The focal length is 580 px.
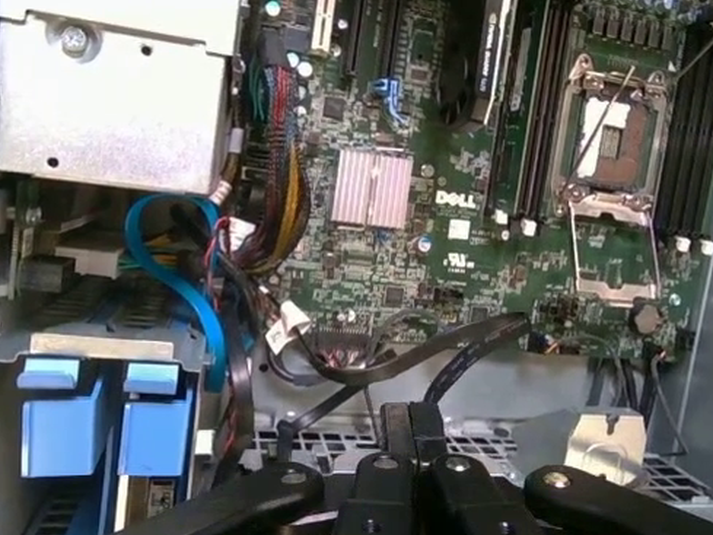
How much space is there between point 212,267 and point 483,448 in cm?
22.1

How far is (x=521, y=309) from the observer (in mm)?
374

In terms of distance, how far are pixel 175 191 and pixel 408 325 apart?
0.21m

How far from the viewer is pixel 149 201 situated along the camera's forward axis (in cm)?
25.4

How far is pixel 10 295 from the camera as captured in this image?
0.19 m

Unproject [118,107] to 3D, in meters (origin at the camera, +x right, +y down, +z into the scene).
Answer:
(-0.070, -0.047, 0.169)

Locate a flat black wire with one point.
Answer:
[478,352]

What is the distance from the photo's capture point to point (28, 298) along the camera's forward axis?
207 millimetres

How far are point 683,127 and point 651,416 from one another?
204 millimetres

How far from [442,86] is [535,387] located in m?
0.22

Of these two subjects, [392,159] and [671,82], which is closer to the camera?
[392,159]

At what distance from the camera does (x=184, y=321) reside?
0.752 feet

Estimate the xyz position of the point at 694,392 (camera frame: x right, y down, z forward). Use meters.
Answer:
(0.238, 0.088, 0.403)

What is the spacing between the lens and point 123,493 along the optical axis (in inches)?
8.05

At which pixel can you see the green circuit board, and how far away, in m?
(391, 287), 0.350 m

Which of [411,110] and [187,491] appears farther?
[411,110]

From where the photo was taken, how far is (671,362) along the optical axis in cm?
40.9

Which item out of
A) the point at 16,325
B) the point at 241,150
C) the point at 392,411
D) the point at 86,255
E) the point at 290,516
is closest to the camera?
the point at 290,516

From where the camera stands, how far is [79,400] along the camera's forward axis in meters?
0.19
